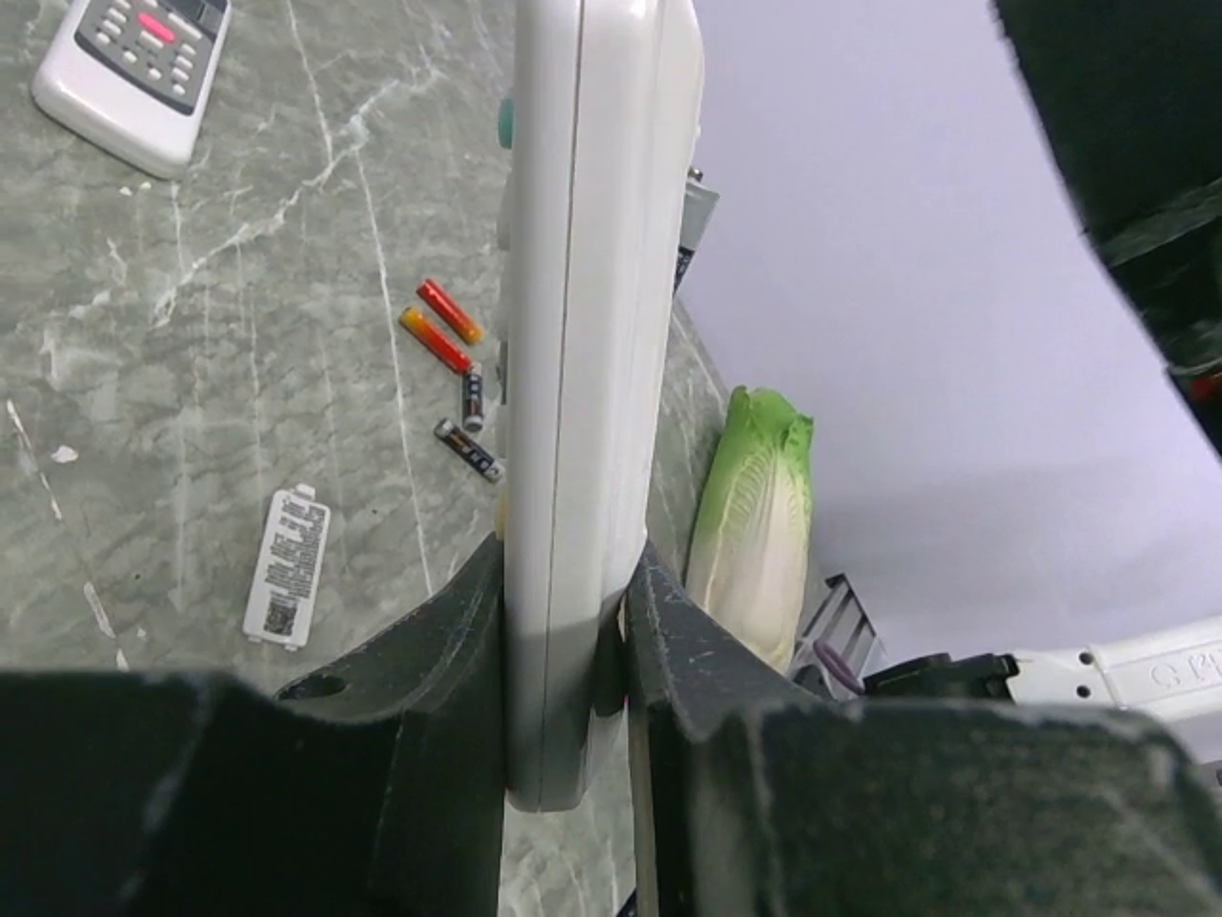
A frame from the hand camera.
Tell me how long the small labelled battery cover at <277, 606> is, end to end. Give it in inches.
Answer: 2.4 in
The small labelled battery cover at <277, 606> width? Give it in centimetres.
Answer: 2.2 cm
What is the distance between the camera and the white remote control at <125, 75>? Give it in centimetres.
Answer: 29.6 cm
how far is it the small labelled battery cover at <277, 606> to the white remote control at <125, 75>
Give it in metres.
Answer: 0.222 m
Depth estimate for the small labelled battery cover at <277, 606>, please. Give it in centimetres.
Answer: 26.5 cm
